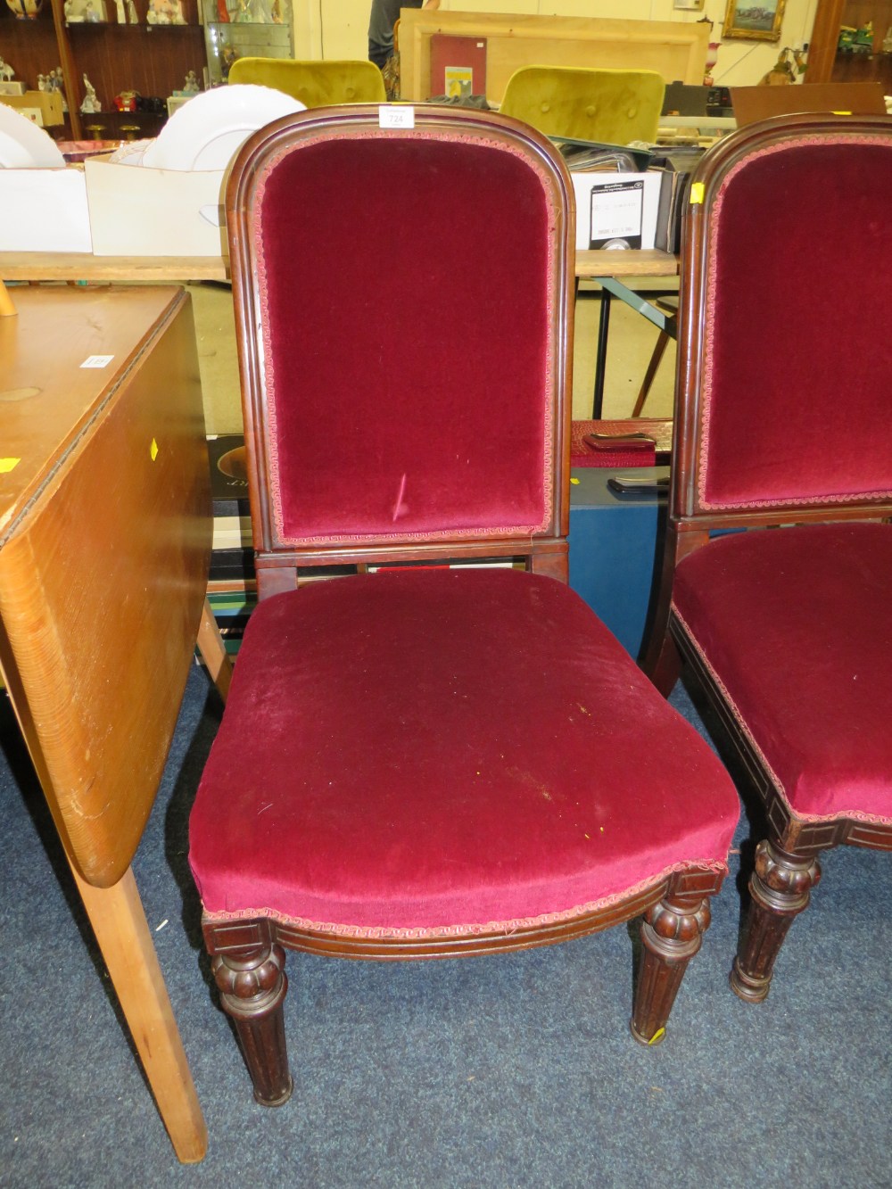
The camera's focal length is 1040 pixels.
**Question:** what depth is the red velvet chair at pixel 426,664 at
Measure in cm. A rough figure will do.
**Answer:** 111 cm

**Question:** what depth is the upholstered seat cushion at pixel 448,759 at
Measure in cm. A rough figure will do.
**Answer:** 99 cm

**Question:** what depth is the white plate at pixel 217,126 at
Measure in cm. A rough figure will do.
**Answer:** 136 cm

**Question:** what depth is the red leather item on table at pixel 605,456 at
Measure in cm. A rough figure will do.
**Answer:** 174 cm

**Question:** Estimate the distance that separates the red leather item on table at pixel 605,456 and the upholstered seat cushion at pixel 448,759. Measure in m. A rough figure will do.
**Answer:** 0.89 m

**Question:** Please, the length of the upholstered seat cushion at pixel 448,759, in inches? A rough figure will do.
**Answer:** 19 in

